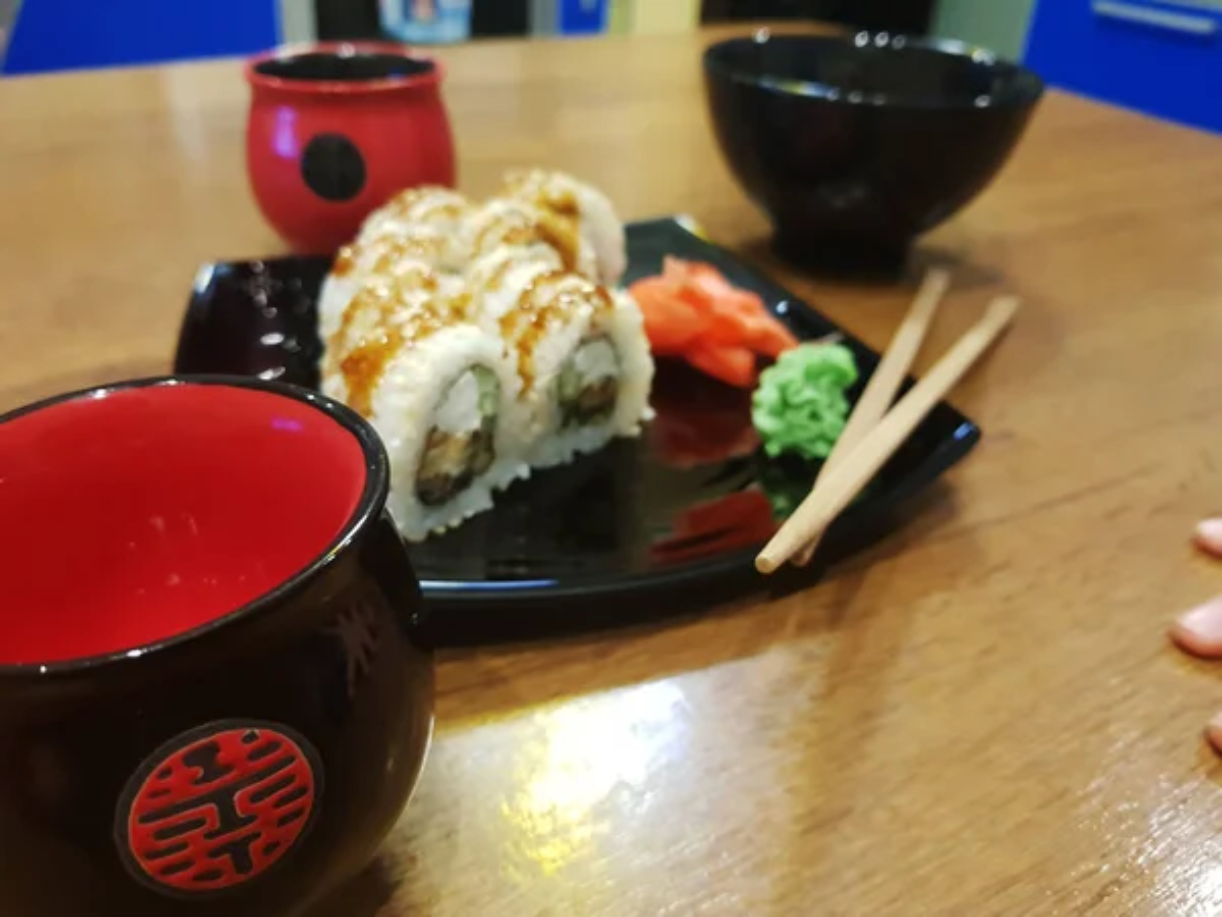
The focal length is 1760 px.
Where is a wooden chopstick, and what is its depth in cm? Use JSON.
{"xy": [884, 380], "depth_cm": 49.4}
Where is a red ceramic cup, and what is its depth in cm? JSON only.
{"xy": [343, 135], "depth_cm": 56.2}
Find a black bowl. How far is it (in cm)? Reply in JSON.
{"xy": [864, 135], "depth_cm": 56.0}
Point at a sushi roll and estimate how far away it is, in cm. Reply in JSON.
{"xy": [430, 398], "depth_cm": 44.8}
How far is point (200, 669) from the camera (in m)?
0.301
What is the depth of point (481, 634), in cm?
41.1
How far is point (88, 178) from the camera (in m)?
0.655
